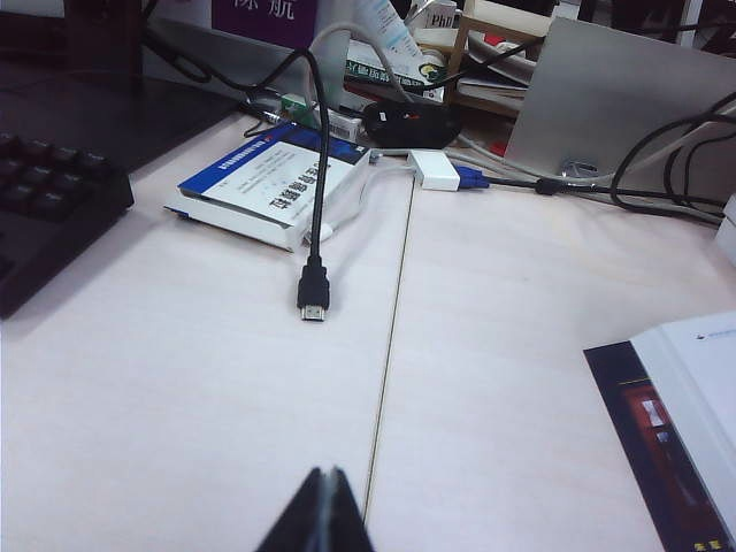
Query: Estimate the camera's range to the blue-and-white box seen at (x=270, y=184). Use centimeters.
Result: 42.8
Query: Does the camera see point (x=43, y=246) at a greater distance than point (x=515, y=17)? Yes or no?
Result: no
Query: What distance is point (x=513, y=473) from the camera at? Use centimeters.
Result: 27.0
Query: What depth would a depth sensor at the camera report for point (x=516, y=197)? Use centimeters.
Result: 55.9
